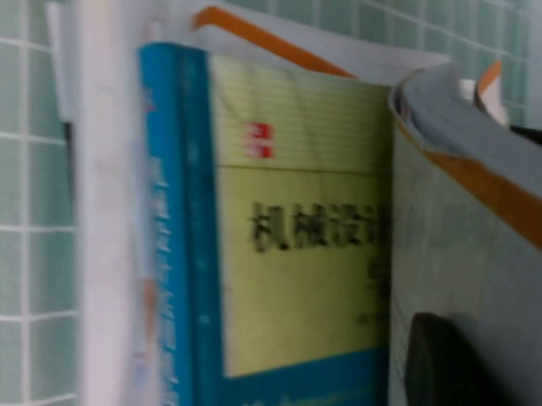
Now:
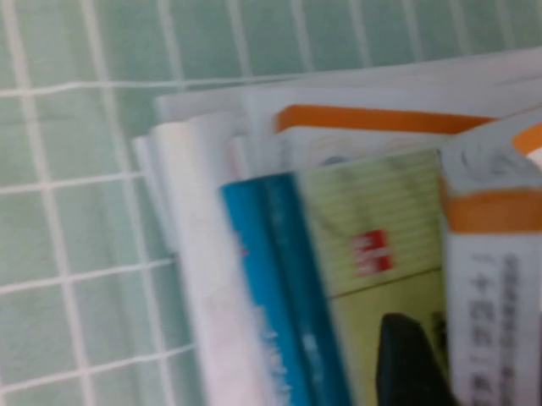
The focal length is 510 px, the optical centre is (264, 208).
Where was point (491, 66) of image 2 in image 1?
[372, 39]
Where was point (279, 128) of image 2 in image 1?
[195, 26]
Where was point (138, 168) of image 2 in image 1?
[38, 41]
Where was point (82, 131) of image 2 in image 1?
out of view
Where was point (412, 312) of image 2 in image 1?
[274, 196]
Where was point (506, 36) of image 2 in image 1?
[386, 33]
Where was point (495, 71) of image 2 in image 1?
[374, 44]
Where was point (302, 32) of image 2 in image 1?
out of view
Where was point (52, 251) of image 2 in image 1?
out of view
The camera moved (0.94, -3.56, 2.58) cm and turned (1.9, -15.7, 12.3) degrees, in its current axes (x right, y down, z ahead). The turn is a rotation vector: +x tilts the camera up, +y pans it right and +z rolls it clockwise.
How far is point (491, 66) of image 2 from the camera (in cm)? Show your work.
Match in image 1: (372, 39)
Lens distortion: small
Corrected for the turn = (372, 39) rotated by (-1.9, 15.7, -12.3) degrees = (486, 7)
Parallax in y = 7 - 66 = -59 px
Pixels from centre = 7 - 208 = -201 px
Depth = (focal length * move down - pixels from centre * move ahead) / parallax = (510 * (-3.56) - (-201) * 2.58) / (-59) = (-1815.6 - (-518.58)) / (-59) = -1297.02 / (-59) = 22.0 cm
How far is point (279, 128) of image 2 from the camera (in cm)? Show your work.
Match in image 1: (195, 26)
Lens distortion: small
Corrected for the turn = (195, 26) rotated by (-1.9, 15.7, -12.3) degrees = (300, 50)
Parallax in y = 50 - 128 = -78 px
Pixels from centre = 50 - 208 = -158 px
Depth = (focal length * move down - pixels from centre * move ahead) / parallax = (510 * (-3.56) - (-158) * 2.58) / (-78) = (-1815.6 - (-407.64)) / (-78) = -1407.96 / (-78) = 18.1 cm
